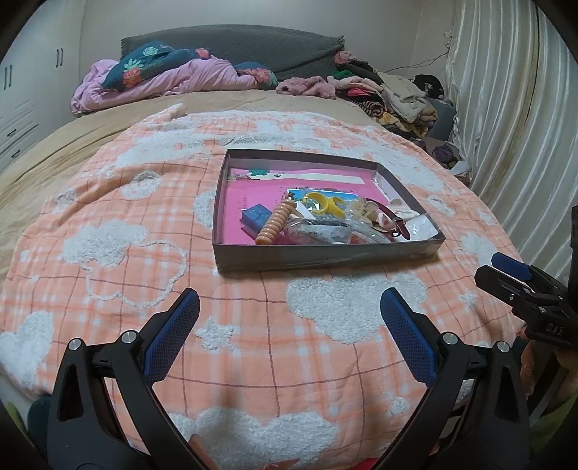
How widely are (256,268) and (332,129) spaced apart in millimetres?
632

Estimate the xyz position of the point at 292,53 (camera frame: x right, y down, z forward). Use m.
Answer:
(0.036, -1.602, 1.549)

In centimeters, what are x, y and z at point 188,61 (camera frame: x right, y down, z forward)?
(-68.2, -114.4, 107.2)

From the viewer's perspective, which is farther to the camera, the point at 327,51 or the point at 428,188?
the point at 327,51

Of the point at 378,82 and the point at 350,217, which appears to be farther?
the point at 378,82

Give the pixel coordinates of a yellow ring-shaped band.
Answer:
[322, 204]

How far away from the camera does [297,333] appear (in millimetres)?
186

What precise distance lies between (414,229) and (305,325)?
0.20 metres

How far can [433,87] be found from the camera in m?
1.47

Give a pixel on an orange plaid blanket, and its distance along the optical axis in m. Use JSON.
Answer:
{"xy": [119, 217], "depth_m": 0.252}

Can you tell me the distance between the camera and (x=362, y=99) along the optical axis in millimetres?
1448

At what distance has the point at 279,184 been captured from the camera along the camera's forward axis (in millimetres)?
353

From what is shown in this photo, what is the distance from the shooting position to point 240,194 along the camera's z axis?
0.32 m

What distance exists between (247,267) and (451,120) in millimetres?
2158

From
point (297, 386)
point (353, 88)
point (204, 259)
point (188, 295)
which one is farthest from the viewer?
point (353, 88)

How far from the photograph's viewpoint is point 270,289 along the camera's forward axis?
0.706 feet

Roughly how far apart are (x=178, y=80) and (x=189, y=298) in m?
1.53

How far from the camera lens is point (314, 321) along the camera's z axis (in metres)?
0.20

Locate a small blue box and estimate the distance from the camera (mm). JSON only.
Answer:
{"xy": [255, 216], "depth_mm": 250}

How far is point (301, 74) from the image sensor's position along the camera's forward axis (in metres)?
1.67

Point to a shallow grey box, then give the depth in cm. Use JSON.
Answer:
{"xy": [327, 253], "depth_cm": 22.2}
